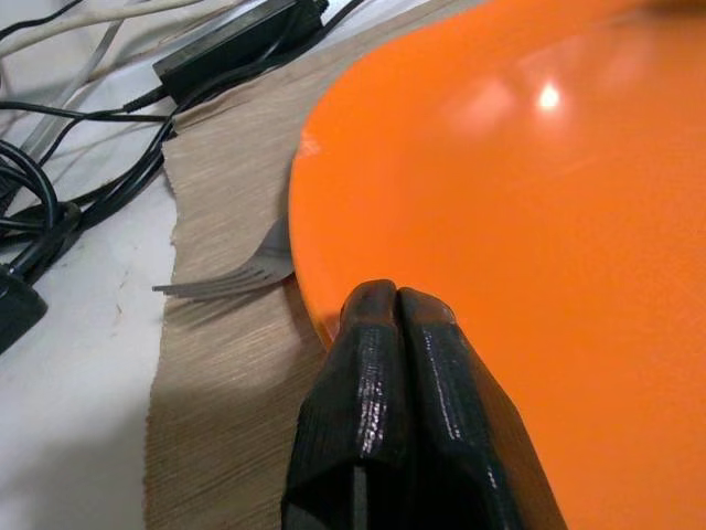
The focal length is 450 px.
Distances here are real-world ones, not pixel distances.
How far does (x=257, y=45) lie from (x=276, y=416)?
0.304 m

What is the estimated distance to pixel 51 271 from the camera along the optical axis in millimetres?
248

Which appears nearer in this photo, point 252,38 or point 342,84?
point 342,84

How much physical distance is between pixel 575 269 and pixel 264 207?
134 mm

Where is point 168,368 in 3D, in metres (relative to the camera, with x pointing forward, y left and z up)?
(0.161, 0.069, -0.038)

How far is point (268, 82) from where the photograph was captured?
300mm

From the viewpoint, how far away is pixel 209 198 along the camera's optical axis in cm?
23.1

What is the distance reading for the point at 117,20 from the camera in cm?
35.0

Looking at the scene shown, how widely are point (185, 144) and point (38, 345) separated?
13.5cm

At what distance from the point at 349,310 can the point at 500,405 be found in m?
0.033

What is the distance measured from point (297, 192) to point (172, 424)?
92 millimetres

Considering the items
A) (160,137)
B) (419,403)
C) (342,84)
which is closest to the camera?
(419,403)

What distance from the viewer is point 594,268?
129 millimetres

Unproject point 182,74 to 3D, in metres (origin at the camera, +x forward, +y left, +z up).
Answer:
(0.333, 0.132, 0.142)

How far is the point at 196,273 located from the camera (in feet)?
0.630

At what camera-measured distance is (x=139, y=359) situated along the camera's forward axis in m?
0.175

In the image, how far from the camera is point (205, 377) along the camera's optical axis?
0.150 m

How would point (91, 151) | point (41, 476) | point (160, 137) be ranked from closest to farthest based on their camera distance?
point (41, 476) < point (160, 137) < point (91, 151)

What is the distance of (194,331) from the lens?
0.545 feet

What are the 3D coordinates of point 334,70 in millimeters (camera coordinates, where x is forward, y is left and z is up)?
(283, 15, 123)

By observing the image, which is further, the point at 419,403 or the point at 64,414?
the point at 64,414

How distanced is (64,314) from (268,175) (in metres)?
0.120

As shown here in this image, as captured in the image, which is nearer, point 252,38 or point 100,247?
point 100,247
